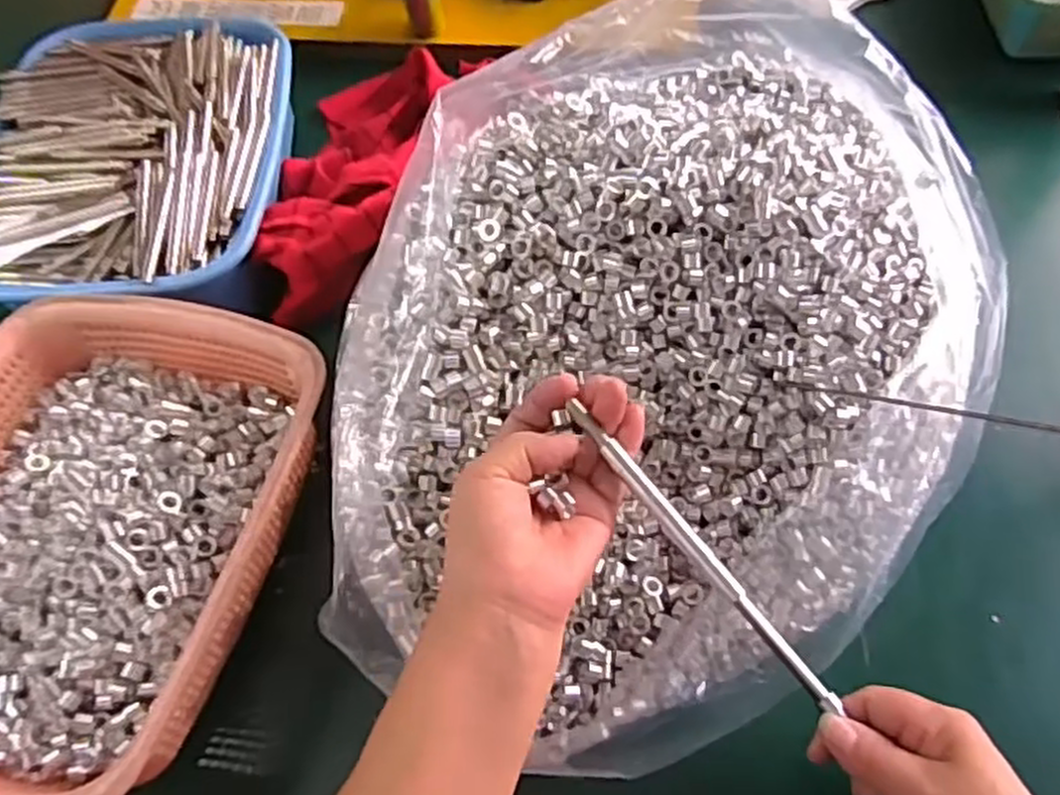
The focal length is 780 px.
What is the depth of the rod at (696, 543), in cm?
40.7
